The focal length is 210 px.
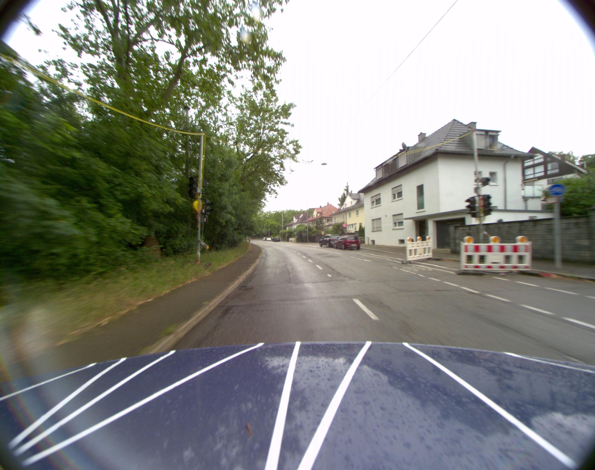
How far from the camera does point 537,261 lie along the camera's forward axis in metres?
8.72

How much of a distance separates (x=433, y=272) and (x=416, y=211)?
1251 cm

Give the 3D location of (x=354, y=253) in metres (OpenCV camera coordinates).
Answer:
(4.69, 1.37, 17.47)

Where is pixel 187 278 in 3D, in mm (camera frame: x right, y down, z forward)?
(-3717, 1362, 6975)

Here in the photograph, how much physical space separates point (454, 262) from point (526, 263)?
2.41m

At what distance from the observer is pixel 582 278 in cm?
622

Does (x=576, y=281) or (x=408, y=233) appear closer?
(x=576, y=281)

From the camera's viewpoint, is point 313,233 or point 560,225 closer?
point 560,225

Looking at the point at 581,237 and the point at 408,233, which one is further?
the point at 408,233

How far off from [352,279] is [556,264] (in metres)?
8.04

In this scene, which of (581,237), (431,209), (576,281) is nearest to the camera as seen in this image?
(576,281)

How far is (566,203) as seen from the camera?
43.4 ft

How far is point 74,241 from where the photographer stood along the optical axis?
3.38 m

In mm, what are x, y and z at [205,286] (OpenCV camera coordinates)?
(-3027, 1594, 6761)

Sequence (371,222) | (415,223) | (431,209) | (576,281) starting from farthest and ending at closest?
(371,222) → (415,223) → (431,209) → (576,281)

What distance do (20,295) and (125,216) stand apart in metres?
2.76

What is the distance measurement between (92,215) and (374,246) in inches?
906

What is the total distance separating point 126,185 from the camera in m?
5.79

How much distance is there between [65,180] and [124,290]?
9.66 feet

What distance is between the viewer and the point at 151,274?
6.58m

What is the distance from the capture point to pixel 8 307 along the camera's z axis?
3364 millimetres

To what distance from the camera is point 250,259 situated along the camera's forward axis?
48.5ft

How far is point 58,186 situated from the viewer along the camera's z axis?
16.1ft
